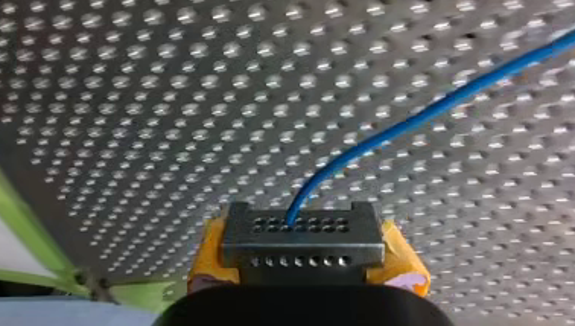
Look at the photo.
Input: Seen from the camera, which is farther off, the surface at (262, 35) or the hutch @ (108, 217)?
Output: hutch not found
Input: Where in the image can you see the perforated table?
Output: (157, 90)
